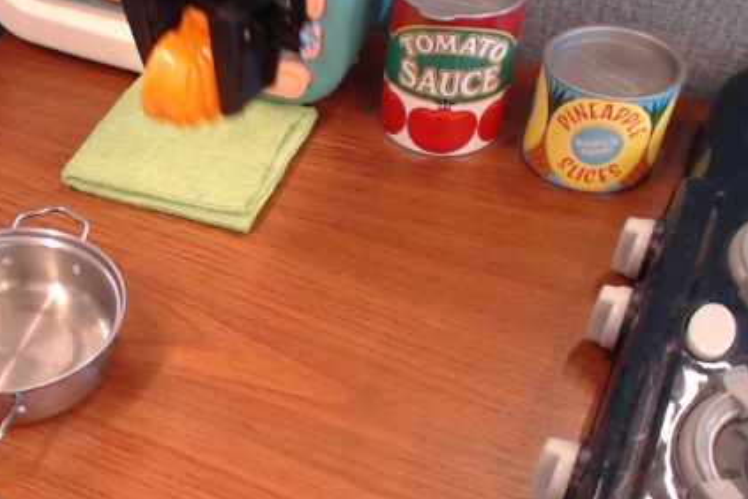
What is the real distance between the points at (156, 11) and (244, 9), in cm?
5.1
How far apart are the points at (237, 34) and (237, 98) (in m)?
0.032
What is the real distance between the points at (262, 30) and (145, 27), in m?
0.055
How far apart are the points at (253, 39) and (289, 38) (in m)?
0.015
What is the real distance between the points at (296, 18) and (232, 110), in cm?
5.5
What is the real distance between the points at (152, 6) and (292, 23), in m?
0.065
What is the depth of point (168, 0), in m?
0.414
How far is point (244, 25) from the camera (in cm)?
37.4
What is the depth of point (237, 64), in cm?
38.8
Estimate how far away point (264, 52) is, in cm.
40.9
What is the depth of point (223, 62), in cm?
39.4
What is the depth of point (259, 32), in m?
0.383
